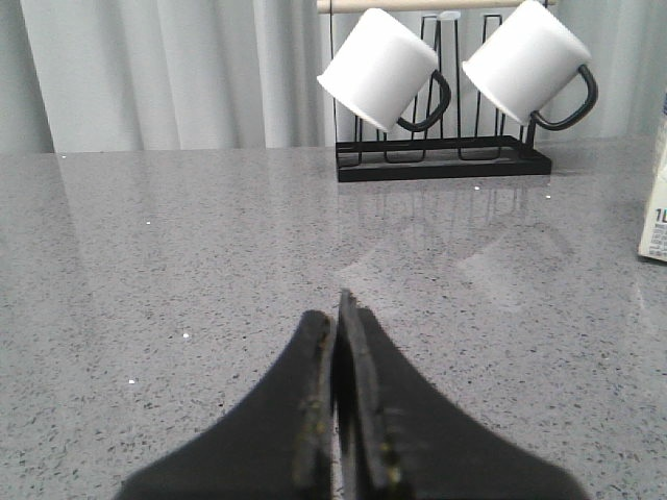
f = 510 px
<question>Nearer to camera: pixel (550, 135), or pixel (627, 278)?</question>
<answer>It looks like pixel (627, 278) is nearer.</answer>
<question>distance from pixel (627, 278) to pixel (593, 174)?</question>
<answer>Looks like 9.6 inches.</answer>
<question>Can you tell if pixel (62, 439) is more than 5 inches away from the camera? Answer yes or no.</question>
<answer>Yes.</answer>
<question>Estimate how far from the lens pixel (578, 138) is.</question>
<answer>The depth is 27.7 inches.</answer>
